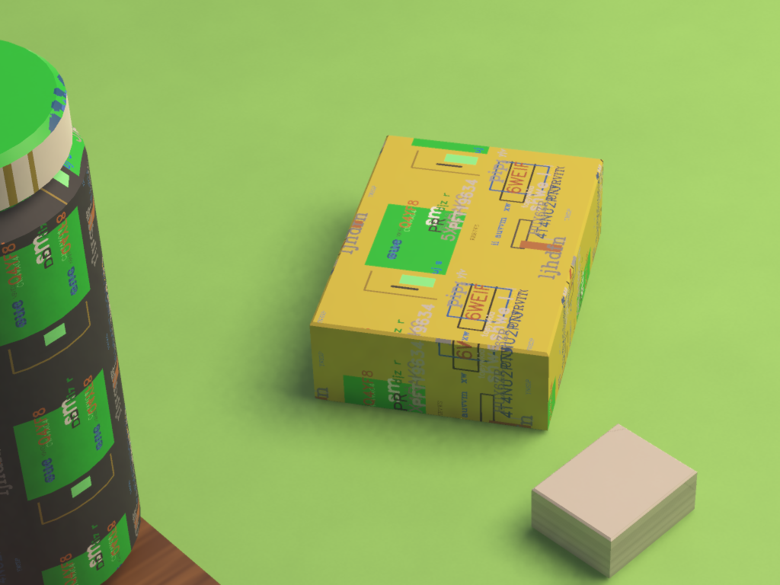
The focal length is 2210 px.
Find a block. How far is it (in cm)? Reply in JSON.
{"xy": [613, 500], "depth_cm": 57.9}
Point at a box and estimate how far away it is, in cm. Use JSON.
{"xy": [459, 282], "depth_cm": 62.8}
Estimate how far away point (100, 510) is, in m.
0.560
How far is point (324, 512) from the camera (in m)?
0.601
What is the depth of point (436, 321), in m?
0.615
